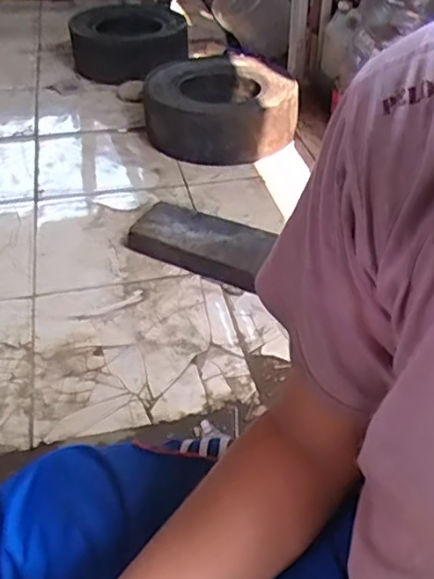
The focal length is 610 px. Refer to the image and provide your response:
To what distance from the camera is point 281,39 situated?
2.34m

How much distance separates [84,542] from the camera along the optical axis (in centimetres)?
58.5

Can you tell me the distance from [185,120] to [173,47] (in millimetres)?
603

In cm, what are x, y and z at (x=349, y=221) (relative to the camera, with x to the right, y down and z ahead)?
(7.3, -3.8, 33.3)

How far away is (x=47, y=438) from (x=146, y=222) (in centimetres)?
57.5

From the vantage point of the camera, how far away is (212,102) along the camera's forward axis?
1.79 metres

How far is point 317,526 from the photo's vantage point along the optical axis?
1.638 ft

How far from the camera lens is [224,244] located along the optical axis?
1.42 m

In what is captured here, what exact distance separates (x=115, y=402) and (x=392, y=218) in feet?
2.96

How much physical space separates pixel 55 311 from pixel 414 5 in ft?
3.86

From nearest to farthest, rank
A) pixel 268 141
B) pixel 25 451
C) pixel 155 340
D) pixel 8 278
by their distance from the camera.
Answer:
pixel 25 451
pixel 155 340
pixel 8 278
pixel 268 141

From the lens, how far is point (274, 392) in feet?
3.73

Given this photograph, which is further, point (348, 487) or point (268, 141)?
point (268, 141)

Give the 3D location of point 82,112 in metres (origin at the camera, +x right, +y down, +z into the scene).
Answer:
(-0.448, -0.592, 2.058)

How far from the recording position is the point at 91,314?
4.283 feet

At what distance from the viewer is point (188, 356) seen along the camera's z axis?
1.21m

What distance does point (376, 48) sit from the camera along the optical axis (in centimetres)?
160.7

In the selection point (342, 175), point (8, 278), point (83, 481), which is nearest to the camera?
point (342, 175)

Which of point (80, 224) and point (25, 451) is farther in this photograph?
point (80, 224)

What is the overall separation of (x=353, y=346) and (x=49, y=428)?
0.81 meters

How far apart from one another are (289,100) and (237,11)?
67.4 cm

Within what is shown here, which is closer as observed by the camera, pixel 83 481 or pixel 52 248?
pixel 83 481

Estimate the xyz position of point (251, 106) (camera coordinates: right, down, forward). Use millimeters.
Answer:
(106, -558, 1856)
